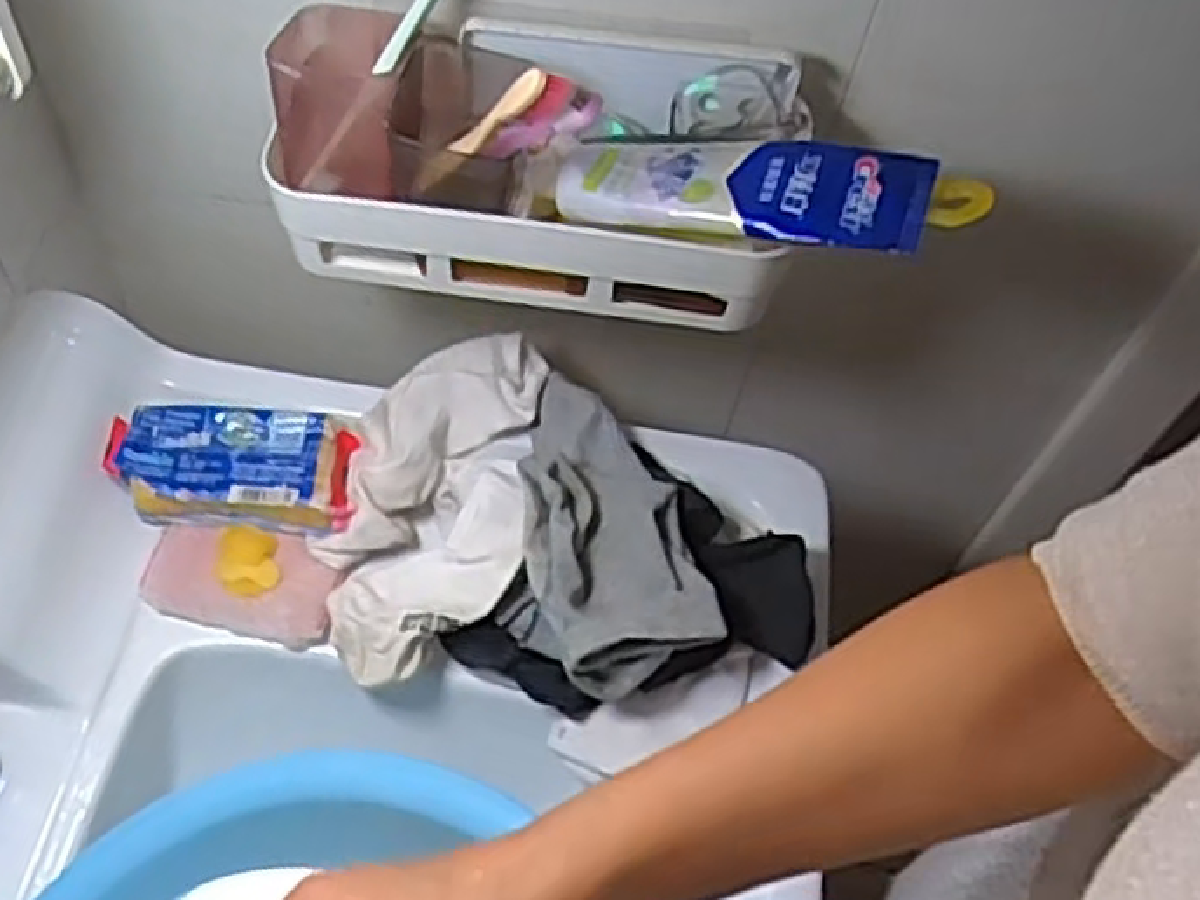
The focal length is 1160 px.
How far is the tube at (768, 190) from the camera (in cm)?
51.3
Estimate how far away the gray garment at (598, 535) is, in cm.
61.2
